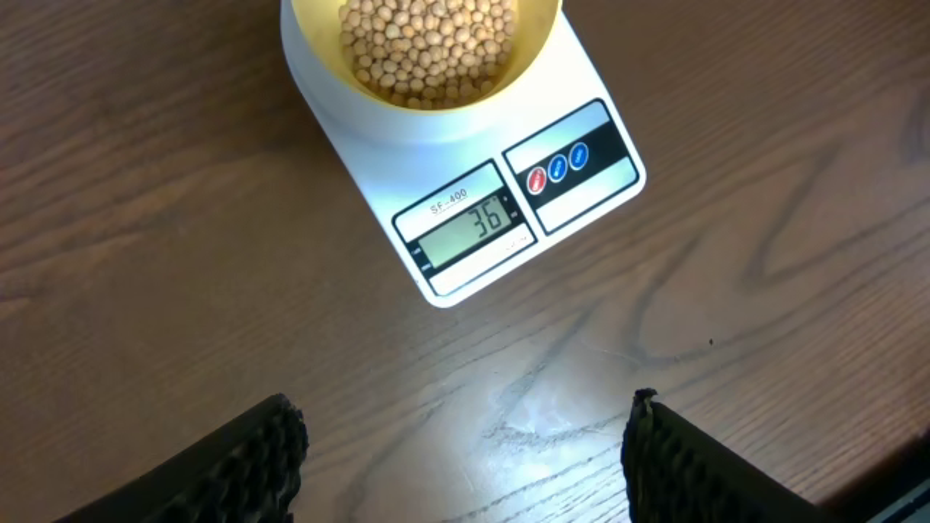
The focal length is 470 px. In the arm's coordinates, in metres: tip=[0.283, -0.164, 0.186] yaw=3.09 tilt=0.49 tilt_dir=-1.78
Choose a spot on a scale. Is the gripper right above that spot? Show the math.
Scale: pixel (486, 180)
Spot straight below the gripper: (439, 325)
Error right in the image ≈ 0.025 m
Error up in the image ≈ 0.084 m
Image right, in the arm's axes = (cos(yaw), sin(yaw)) = (cos(3.09), sin(3.09)) = (-0.999, 0.052)
Image up, in the arm's axes = (-sin(yaw), cos(yaw)) = (-0.052, -0.999)
Move = error right × image right + error up × image up = 0.025 × (-0.999, 0.052) + 0.084 × (-0.052, -0.999) = (-0.029, -0.083) m
Goal = tip + move = (0.283, -0.164) + (-0.029, -0.083) = (0.254, -0.247) m
Length of the move = √((-0.029)² + (-0.083)²) = 0.088 m
Lined up (within 0.02 m)? 0.088 ≥ 0.02, so no
